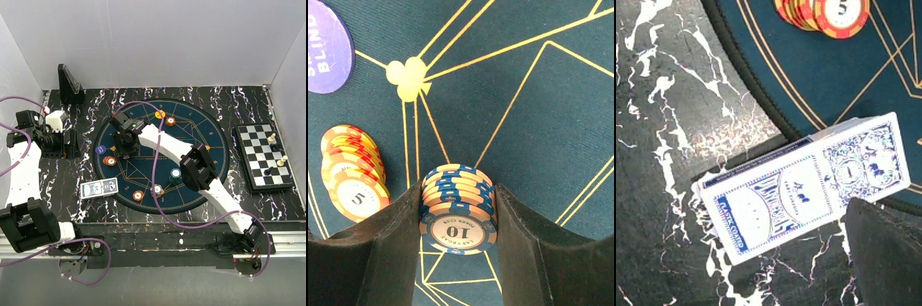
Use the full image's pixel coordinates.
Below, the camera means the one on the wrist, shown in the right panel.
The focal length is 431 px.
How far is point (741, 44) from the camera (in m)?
0.29
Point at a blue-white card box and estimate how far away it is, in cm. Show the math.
Pixel: (803, 184)
Edges: (712, 225), (902, 146)
Apparent span = √((902 − 712)² + (225 − 146)²) = 206 px
Real span ≈ 15.1 cm
Distance from the camera = focal length × real span / apparent span = 431 × 15.1 / 206 = 31.6 cm
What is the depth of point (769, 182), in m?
0.30
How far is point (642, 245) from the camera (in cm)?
31.8
